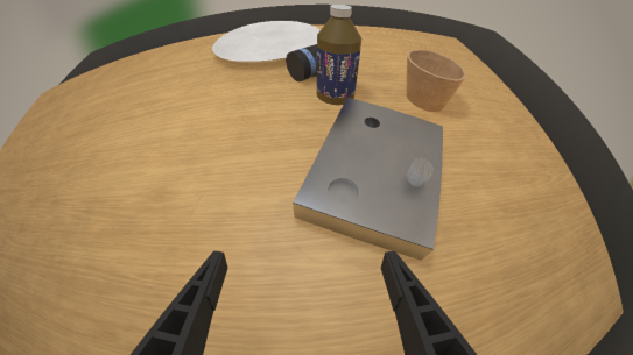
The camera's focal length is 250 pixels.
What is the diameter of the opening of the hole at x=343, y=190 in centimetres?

3.3

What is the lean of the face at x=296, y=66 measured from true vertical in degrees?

1

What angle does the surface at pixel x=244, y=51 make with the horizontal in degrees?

0

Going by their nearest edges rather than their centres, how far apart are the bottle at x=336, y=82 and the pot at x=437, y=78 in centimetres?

8.5

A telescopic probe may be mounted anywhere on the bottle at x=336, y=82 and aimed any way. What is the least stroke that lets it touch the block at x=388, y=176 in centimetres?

2.4

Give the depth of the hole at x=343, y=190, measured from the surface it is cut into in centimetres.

0.7

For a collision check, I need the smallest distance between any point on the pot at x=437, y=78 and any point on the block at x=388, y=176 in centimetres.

6.8

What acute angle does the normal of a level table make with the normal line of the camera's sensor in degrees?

37

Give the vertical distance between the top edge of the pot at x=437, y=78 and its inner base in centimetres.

7.5

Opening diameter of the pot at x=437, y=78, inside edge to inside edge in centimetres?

10.1

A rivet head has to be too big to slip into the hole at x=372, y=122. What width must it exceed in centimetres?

2.3

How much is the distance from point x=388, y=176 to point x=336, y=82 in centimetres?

18.1

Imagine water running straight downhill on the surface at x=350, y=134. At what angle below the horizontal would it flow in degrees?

0

